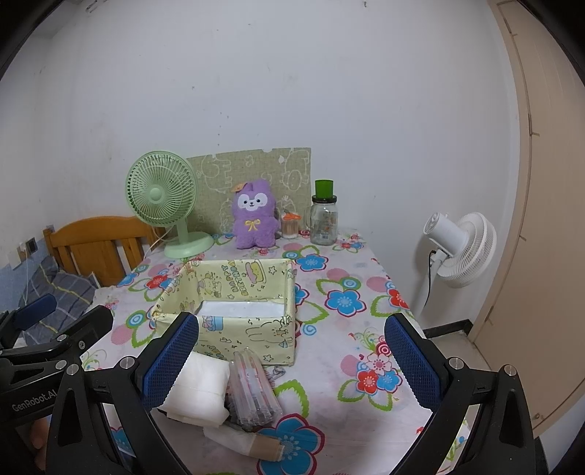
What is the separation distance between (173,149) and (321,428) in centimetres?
85.1

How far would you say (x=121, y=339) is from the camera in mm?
320

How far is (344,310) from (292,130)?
1.852 ft

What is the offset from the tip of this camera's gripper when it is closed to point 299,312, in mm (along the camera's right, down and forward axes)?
(15, 78, 279)

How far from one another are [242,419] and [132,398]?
0.612 feet

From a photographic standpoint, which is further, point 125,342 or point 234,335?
point 125,342

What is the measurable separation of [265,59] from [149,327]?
2.682ft

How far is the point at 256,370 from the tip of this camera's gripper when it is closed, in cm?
15.7

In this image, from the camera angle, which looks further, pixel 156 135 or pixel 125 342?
pixel 156 135

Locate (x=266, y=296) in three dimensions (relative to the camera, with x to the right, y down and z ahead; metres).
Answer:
(-0.044, 0.085, 0.410)

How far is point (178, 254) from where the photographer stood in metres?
0.632

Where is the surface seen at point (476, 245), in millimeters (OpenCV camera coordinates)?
(596, -15, 541)

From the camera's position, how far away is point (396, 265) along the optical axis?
2.841 feet

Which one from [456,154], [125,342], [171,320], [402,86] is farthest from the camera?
[456,154]

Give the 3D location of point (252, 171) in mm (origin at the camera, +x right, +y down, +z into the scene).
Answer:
(-126, -262, 709)

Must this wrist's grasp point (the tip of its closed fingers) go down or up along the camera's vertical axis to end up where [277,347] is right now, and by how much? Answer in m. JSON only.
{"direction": "down", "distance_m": 0.090}

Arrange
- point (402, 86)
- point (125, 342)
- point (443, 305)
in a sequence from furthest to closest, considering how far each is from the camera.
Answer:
point (443, 305) → point (402, 86) → point (125, 342)

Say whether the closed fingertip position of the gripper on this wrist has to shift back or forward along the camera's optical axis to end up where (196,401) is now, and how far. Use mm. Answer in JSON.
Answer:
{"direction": "forward", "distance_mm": 50}

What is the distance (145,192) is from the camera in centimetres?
49.4

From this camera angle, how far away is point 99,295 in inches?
23.92

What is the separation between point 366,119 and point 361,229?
0.399 meters

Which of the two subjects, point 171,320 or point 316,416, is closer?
point 316,416

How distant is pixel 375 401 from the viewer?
230mm

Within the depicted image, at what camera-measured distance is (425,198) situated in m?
0.744

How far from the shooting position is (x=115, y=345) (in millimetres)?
304

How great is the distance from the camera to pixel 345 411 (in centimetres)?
22.4

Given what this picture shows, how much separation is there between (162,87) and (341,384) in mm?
970
